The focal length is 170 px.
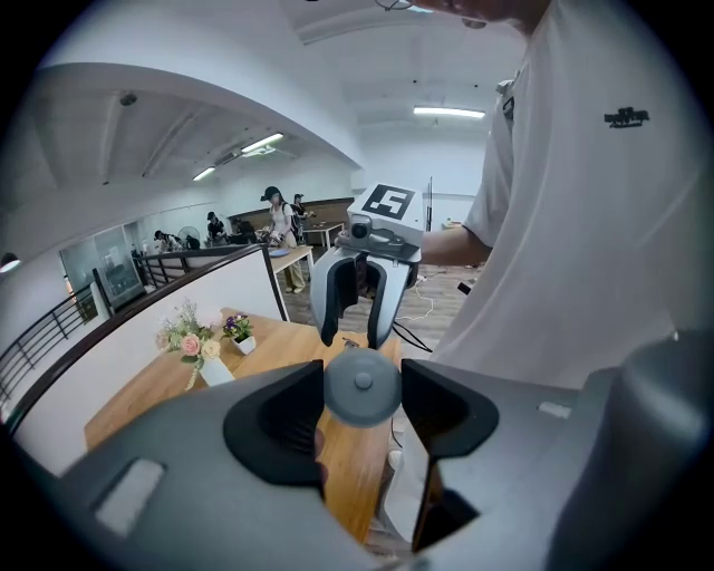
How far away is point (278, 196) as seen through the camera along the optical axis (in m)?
1.904

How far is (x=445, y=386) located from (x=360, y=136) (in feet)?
15.405

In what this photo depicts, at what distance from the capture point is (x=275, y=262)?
1.617 meters

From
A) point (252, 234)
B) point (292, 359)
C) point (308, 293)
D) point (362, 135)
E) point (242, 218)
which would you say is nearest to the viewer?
point (292, 359)

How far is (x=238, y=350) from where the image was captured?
1.802 ft

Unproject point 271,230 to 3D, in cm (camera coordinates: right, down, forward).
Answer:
(-121.8, -69.6, 210.5)

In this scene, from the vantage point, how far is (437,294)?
232.8 cm

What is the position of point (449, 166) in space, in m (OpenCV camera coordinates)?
(2.118, -2.746, 3.317)

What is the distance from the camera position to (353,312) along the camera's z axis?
204.9 cm

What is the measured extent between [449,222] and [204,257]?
4.835m

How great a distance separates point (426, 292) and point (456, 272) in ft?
3.639

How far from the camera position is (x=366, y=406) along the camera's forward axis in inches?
3.30

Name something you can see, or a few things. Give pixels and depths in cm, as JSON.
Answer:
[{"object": "grey disc", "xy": [364, 387], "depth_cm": 8.8}, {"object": "small potted plant", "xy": [240, 332], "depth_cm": 51.6}]

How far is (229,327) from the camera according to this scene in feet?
1.619

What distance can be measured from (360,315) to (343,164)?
13.080ft

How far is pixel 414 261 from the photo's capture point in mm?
185

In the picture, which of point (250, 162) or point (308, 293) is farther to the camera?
point (250, 162)

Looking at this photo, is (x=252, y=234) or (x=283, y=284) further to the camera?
(x=252, y=234)
